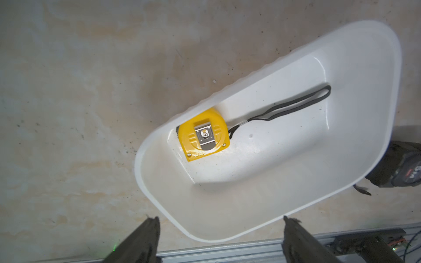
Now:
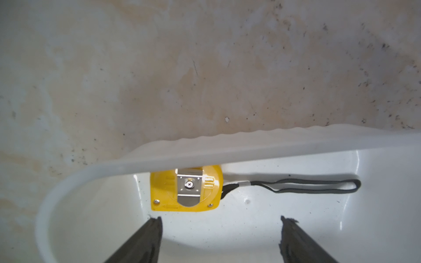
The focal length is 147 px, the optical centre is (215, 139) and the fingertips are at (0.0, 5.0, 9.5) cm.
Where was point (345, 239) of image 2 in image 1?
[333, 135]
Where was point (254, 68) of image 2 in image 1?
[220, 34]
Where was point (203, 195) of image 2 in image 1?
[216, 139]
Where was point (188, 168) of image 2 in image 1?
[199, 123]
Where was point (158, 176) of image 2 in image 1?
[184, 137]
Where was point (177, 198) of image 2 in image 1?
[201, 147]
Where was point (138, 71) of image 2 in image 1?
[143, 73]
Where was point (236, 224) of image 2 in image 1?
[248, 154]
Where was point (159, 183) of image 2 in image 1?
[186, 141]
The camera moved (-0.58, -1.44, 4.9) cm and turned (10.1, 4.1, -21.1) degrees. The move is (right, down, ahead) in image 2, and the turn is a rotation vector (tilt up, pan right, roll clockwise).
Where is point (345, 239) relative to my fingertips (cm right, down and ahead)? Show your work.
Match in image 1: (333, 135)
Lens distortion: small, but non-square pixels can throw off triangulation
Depth ≈ 15.9 cm
Right of the camera ≈ 14.0 cm
Down from the camera ≈ 10.2 cm
From the fingertips = (right, down, depth) - fingertips = (14.0, 10.2, 15.9) - (0.0, 5.0, 9.5) = (14.0, 5.2, 6.4) cm
Between the fingers? no
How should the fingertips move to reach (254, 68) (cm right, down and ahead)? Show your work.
Match in image 1: (220, 34)
Lens distortion: small, but non-square pixels can throw off triangulation
Depth ≈ 11.0 cm
Right of the camera ≈ 2.9 cm
Down from the camera ≈ -4.9 cm
From the fingertips = (right, down, depth) - fingertips = (2.9, -4.9, 11.0) - (0.0, 5.0, 9.5) = (2.9, -9.9, 1.5) cm
Between the fingers? no
